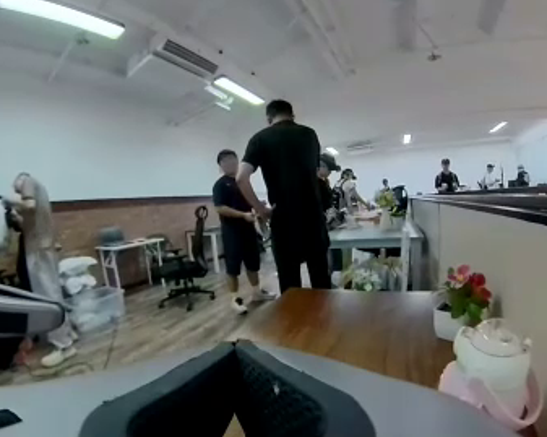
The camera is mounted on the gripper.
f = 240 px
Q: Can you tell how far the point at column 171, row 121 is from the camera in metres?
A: Roughly 3.97 m
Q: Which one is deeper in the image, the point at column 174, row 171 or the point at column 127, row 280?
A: The point at column 174, row 171
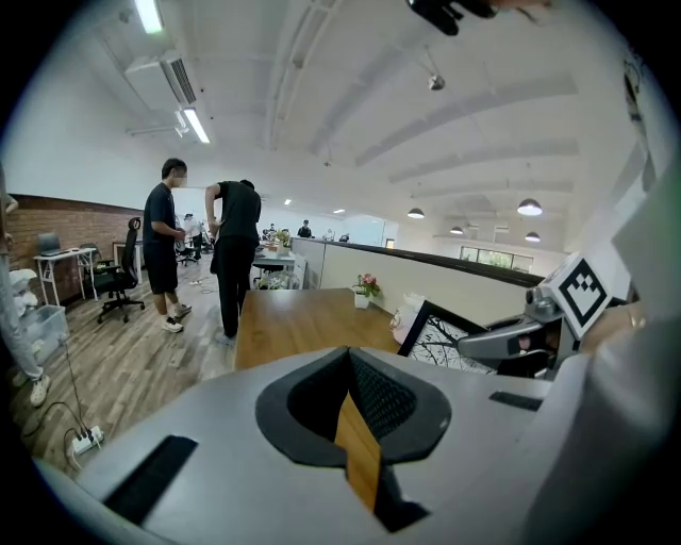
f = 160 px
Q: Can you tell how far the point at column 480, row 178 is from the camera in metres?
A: Roughly 3.20 m
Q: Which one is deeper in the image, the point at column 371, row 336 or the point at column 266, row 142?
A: The point at column 266, row 142
